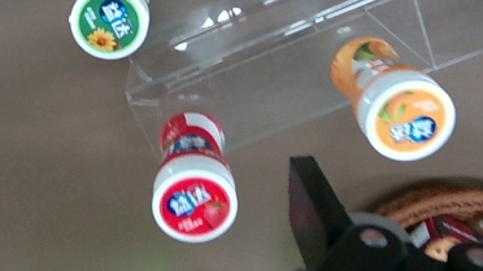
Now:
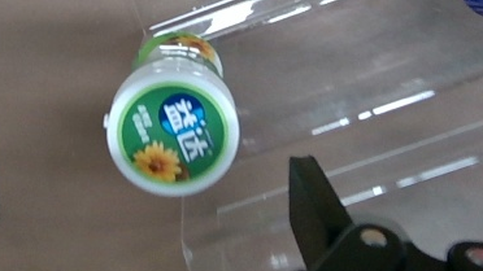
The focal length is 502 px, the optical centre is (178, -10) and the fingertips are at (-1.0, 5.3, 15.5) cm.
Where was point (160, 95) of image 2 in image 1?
[99, 0]
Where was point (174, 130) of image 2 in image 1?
[109, 20]
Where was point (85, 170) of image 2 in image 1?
[69, 67]
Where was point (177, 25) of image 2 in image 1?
out of view
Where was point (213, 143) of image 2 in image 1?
[133, 26]
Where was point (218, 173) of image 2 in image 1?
[137, 44]
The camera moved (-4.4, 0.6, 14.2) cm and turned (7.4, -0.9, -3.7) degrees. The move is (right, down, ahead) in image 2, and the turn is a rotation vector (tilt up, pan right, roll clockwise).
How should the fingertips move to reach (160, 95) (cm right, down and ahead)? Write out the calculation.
In image 1: (99, 0)
Lens distortion: small
Corrected for the turn = (99, 0) rotated by (-7.4, 0.9, 3.7) degrees = (104, 60)
Parallax in x = 104 - 160 = -56 px
Pixels from centre = 104 - 178 = -74 px
Depth = (focal length * move right - pixels from centre * move ahead) / parallax = (502 * (-4.4) - (-74) * 14.2) / (-56) = (-2208.8 - (-1050.8)) / (-56) = -1158 / (-56) = 20.7 cm
Right of the camera = (x - centre x) * depth / focal length = (160 - 178) * 20.7 / 502 = -0.7 cm
Down from the camera = (y - centre y) * depth / focal length = (95 - (-10)) * 20.7 / 502 = 4.3 cm
Offset = (right, down, depth) - fingertips = (-0.7, 4.3, 20.7) - (-1.0, 5.3, 15.5) = (0.3, -1.0, 5.2) cm
Between the fingers? no
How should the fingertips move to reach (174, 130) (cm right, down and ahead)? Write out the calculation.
In image 1: (109, 20)
Lens distortion: small
Corrected for the turn = (109, 20) rotated by (-7.4, 0.9, 3.7) degrees = (112, 81)
Parallax in x = 112 - 174 = -62 px
Pixels from centre = 112 - 178 = -66 px
Depth = (focal length * move right - pixels from centre * move ahead) / parallax = (502 * (-4.4) - (-66) * 14.2) / (-62) = (-2208.8 - (-937.2)) / (-62) = -1271.6 / (-62) = 20.5 cm
Right of the camera = (x - centre x) * depth / focal length = (174 - 178) * 20.5 / 502 = -0.2 cm
Down from the camera = (y - centre y) * depth / focal length = (130 - (-10)) * 20.5 / 502 = 5.7 cm
Offset = (right, down, depth) - fingertips = (-0.2, 5.7, 20.5) - (-1.0, 5.3, 15.5) = (0.8, 0.4, 5.0) cm
Between the fingers? no
